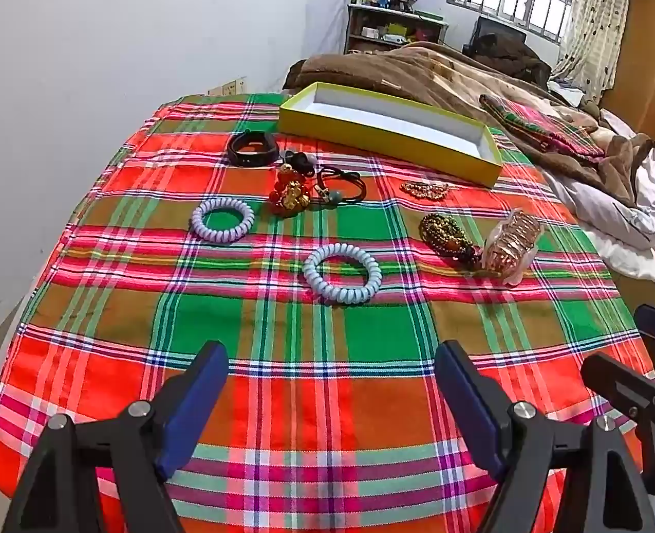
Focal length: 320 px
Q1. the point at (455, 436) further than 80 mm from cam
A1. Yep.

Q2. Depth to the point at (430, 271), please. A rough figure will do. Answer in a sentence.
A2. The distance from the camera to the point at (430, 271) is 233 mm.

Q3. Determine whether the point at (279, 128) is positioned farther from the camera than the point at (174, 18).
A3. Nope.

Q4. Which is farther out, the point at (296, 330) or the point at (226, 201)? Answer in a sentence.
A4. Of the point at (296, 330) and the point at (226, 201), the more remote from the camera is the point at (226, 201).

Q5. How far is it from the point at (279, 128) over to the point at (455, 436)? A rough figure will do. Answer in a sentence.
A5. The Euclidean distance from the point at (279, 128) to the point at (455, 436) measures 368 mm.

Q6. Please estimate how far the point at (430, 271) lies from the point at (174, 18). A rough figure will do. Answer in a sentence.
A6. The actual distance between the point at (430, 271) and the point at (174, 18) is close to 1112 mm.

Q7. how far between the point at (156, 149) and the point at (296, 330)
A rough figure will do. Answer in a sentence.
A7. From the point at (156, 149) to the point at (296, 330) it is 290 mm.

